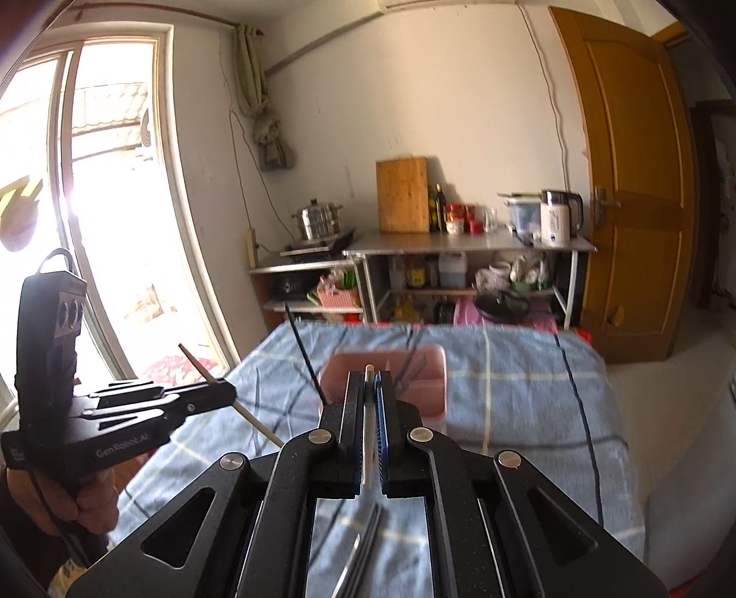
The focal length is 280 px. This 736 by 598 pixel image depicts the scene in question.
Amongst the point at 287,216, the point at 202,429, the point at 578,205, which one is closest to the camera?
the point at 202,429

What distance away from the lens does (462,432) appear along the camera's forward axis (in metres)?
0.370

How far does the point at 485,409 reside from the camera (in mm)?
398

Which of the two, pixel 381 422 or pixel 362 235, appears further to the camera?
pixel 362 235

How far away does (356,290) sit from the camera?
146.1 centimetres

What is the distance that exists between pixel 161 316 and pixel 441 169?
154.95 inches

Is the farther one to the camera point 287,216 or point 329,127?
point 287,216

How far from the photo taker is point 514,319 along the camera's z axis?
1233 mm

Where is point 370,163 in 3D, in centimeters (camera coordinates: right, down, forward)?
(2.5, -89.0, 156.9)

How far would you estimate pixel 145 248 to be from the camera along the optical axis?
248.5cm

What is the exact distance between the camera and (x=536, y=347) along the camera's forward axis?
1.632 feet

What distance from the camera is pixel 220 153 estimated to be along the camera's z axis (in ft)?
4.248

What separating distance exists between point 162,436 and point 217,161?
1.661 meters

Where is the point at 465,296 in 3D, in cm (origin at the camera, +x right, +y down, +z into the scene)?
(57.3, -7.2, 156.7)

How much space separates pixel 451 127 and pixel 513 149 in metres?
0.372

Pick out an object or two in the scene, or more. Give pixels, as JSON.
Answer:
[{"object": "white chopstick", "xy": [368, 442]}]

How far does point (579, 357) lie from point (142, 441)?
631 millimetres

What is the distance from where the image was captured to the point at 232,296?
4.994ft
